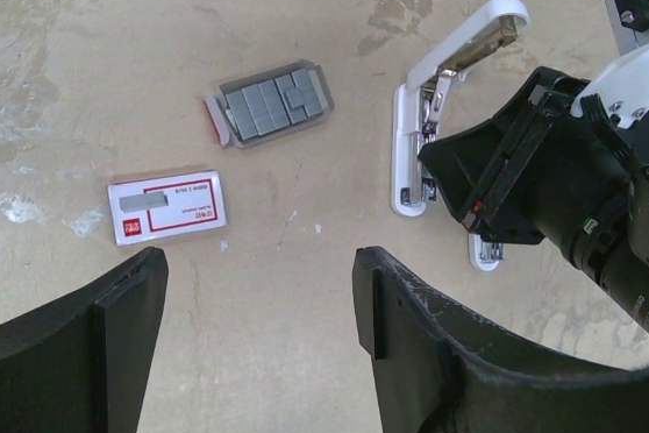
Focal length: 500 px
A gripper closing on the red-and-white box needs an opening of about 3.5 cm.
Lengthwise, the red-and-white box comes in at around 6.7 cm.
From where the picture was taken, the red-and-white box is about 30.8 cm away.
